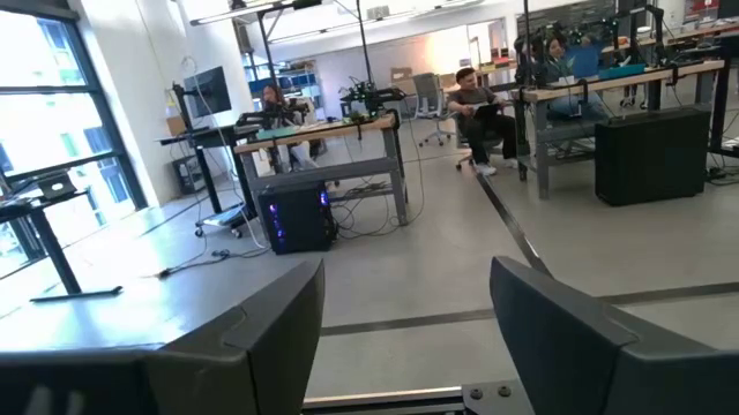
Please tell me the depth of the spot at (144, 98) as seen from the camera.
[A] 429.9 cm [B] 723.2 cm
[A] 429.9 cm
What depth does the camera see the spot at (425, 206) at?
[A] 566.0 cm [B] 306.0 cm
[B] 306.0 cm
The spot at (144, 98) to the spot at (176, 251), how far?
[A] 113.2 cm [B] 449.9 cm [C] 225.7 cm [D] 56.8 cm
[C] 225.7 cm
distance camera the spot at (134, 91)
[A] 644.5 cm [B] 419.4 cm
[B] 419.4 cm
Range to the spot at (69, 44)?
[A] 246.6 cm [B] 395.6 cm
[B] 395.6 cm
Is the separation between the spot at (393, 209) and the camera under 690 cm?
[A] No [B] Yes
[B] Yes
